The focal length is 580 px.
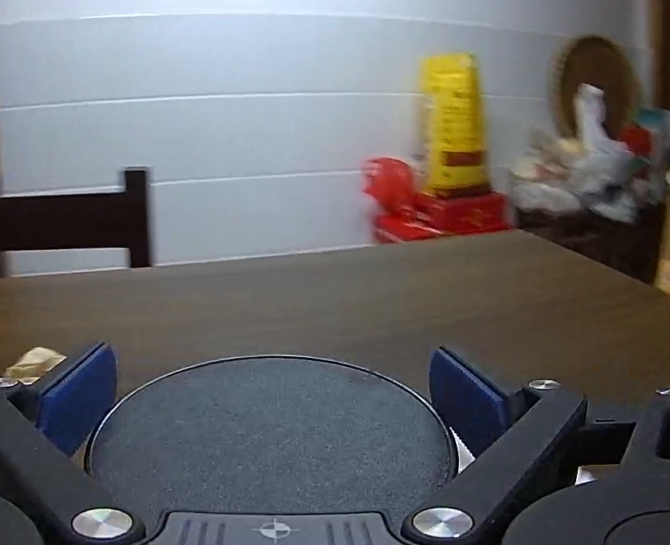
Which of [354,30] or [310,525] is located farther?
[354,30]

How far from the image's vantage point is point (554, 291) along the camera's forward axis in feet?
2.189

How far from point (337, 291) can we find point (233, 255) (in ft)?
5.085

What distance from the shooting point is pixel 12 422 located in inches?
3.22

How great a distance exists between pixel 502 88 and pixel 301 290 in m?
2.028

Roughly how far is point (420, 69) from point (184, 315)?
1887 mm

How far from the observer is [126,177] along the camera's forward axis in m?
1.136

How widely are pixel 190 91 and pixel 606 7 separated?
2.069m

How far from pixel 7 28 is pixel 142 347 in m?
1.666

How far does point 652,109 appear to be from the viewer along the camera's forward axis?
2622mm

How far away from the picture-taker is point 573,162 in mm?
2390

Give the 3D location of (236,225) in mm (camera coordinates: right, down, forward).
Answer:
(-365, -172, 2124)

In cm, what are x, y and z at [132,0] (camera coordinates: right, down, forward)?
(-67.3, -91.8, 172.8)

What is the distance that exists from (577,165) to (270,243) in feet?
4.483

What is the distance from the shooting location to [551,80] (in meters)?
2.441

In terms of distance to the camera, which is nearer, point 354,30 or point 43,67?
point 43,67

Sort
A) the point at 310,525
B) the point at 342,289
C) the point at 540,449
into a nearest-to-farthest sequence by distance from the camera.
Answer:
1. the point at 310,525
2. the point at 540,449
3. the point at 342,289

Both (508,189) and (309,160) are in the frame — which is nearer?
(309,160)

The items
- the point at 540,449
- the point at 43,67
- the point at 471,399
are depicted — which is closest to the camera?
the point at 540,449

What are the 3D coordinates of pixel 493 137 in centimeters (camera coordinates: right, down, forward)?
(69.8, -56.9, 241.5)

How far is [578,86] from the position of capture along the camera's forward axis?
2.456 meters

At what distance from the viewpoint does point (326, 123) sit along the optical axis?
83.52 inches

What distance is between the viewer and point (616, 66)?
2.479m
